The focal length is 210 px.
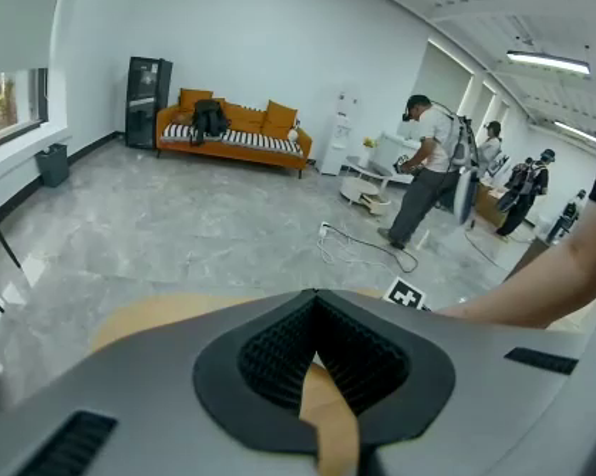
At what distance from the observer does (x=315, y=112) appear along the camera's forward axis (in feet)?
8.906

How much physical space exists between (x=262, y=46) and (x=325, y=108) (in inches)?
48.46

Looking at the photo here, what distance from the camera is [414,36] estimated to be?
208.8 centimetres

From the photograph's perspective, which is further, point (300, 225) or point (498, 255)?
point (498, 255)

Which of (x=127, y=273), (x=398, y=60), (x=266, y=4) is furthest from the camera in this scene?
(x=398, y=60)

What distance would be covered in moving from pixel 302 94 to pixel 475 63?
11.869 feet

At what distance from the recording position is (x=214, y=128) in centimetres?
196.9

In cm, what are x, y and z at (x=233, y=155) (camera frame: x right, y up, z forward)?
(-73.4, 90.2, 224.1)

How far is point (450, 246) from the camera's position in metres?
2.271

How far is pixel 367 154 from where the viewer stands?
215.1cm

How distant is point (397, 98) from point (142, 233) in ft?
12.326

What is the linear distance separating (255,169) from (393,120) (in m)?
2.452

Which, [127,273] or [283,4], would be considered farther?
[283,4]

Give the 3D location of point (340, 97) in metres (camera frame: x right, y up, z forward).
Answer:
(0.572, 1.894, 2.458)

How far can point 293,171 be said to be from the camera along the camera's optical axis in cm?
279.4

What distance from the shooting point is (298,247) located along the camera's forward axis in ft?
5.341

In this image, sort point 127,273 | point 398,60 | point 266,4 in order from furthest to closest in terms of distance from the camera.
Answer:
point 398,60
point 266,4
point 127,273

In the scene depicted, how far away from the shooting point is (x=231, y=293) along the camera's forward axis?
119.2cm

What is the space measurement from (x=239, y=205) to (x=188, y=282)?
889 millimetres

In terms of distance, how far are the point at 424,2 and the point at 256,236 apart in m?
3.932

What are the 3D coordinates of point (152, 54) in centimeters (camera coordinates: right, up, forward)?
(-187.8, 213.1, 176.2)

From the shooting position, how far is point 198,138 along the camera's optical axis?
78.18 inches

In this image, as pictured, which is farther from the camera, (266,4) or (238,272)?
(266,4)
